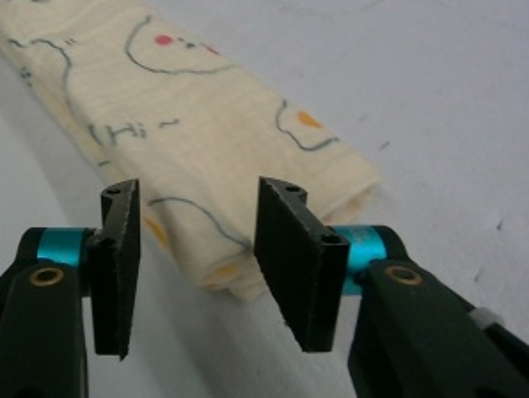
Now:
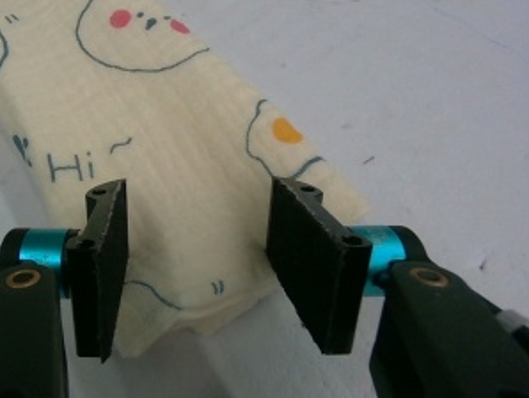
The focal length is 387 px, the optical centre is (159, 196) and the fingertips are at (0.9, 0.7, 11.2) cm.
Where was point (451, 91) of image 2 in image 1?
[460, 75]
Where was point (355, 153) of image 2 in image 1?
[372, 141]
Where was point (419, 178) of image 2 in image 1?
[434, 155]
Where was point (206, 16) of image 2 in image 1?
[233, 43]
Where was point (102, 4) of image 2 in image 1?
[147, 30]
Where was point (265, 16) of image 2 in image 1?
[283, 35]
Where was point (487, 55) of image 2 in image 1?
[494, 38]
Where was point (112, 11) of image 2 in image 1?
[157, 35]
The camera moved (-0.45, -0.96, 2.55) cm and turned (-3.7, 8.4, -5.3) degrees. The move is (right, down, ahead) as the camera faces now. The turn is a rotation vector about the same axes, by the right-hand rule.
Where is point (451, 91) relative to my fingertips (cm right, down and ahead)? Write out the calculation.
Same point in image 1: (460, 75)
Lens distortion: small
Corrected for the turn = (460, 75) rotated by (3.7, -8.4, 5.3) degrees = (392, 84)
Disparity in x = 392 − 451 = -59 px
Pixels from centre = 392 − 159 = 233 px
Depth = (focal length × move right − pixels from centre × move ahead) ÷ disparity = (387 × (-0.45) − 233 × 2.55) ÷ (-59) = (-174.15 − 594.15) ÷ (-59) = -768.3 ÷ (-59) = 13.0 cm
Right of the camera = (x − centre x) × depth ÷ focal length = (451 − 159) × 13.0 ÷ 387 = 9.8 cm
Down from the camera = (y − centre y) × depth ÷ focal length = (91 − 196) × 13.0 ÷ 387 = -3.5 cm
From the fingertips = (right, down, depth) − fingertips = (9.8, -3.5, 13.0) − (0.9, 0.7, 11.2) = (8.9, -4.2, 1.8) cm
Is that point where the fingertips would close? no
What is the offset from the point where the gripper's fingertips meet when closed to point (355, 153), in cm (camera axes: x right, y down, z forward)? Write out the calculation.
Same point in image 1: (372, 141)
Lens distortion: small
Corrected for the turn = (372, 141) rotated by (3.7, -8.4, 5.3) degrees = (310, 136)
Disparity in x = 310 − 355 = -45 px
Pixels from centre = 310 − 159 = 151 px
Depth = (focal length × move right − pixels from centre × move ahead) ÷ disparity = (387 × (-0.45) − 151 × 2.55) ÷ (-45) = (-174.15 − 385.05) ÷ (-45) = -559.2 ÷ (-45) = 12.4 cm
Right of the camera = (x − centre x) × depth ÷ focal length = (355 − 159) × 12.4 ÷ 387 = 6.3 cm
Down from the camera = (y − centre y) × depth ÷ focal length = (153 − 196) × 12.4 ÷ 387 = -1.4 cm
From the fingertips = (right, down, depth) − fingertips = (6.3, -1.4, 12.4) − (0.9, 0.7, 11.2) = (5.4, -2.1, 1.2) cm
Is that point where the fingertips would close? no
